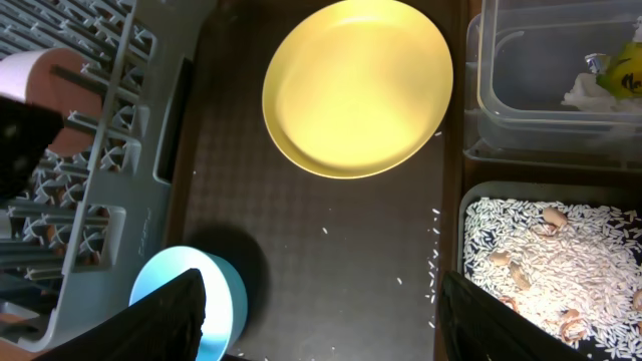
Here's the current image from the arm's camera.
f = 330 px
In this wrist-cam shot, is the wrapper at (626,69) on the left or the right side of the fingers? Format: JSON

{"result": "right"}

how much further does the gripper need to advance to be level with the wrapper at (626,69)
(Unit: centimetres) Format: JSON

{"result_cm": 15.6}

